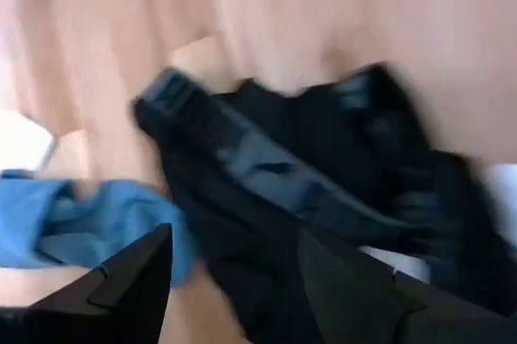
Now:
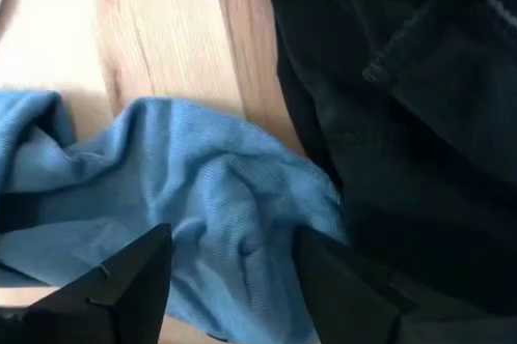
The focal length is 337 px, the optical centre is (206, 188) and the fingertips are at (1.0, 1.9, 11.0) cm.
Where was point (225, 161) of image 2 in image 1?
[137, 204]
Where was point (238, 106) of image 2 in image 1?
[141, 181]
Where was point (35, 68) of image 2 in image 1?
[63, 170]
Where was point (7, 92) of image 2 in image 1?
[52, 180]
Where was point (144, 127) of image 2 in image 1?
[106, 192]
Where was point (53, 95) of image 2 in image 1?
[69, 180]
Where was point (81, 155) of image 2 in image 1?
[80, 205]
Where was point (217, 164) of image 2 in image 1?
[134, 205]
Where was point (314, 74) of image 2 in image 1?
[171, 177]
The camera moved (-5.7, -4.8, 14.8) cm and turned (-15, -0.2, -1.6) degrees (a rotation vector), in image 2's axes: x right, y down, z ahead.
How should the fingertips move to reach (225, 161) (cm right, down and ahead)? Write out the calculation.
Match in image 1: (137, 204)
Lens distortion: small
With the camera's turn undone = (137, 204) rotated by (15, 0.2, 1.6) degrees = (137, 113)
Disparity in x = 137 - 225 = -88 px
Pixels from centre = 137 - 206 = -69 px
Depth = (focal length * move right - pixels from centre * move ahead) / disparity = (337 * (-5.7) - (-69) * 14.8) / (-88) = (-1920.9 - (-1021.2)) / (-88) = -899.7 / (-88) = 10.2 cm
Right of the camera = (x - centre x) * depth / focal length = (225 - 206) * 10.2 / 337 = 0.6 cm
Down from the camera = (y - centre y) * depth / focal length = (161 - 188) * 10.2 / 337 = -0.8 cm
From the fingertips = (right, down, depth) - fingertips = (0.6, -0.8, 10.2) - (1.0, 1.9, 11.0) = (-0.4, -2.7, -0.8) cm
Between the fingers? no
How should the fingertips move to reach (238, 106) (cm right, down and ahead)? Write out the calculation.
Match in image 1: (141, 181)
Lens distortion: small
With the camera's turn undone = (141, 181) rotated by (15, 0.2, 1.6) degrees = (141, 88)
Disparity in x = 141 - 238 = -97 px
Pixels from centre = 141 - 206 = -65 px
Depth = (focal length * move right - pixels from centre * move ahead) / disparity = (337 * (-5.7) - (-65) * 14.8) / (-97) = (-1920.9 - (-962)) / (-97) = -958.9 / (-97) = 9.9 cm
Right of the camera = (x - centre x) * depth / focal length = (238 - 206) * 9.9 / 337 = 0.9 cm
Down from the camera = (y - centre y) * depth / focal length = (106 - 188) * 9.9 / 337 = -2.4 cm
From the fingertips = (right, down, depth) - fingertips = (0.9, -2.4, 9.9) - (1.0, 1.9, 11.0) = (-0.1, -4.3, -1.1) cm
Between the fingers? no
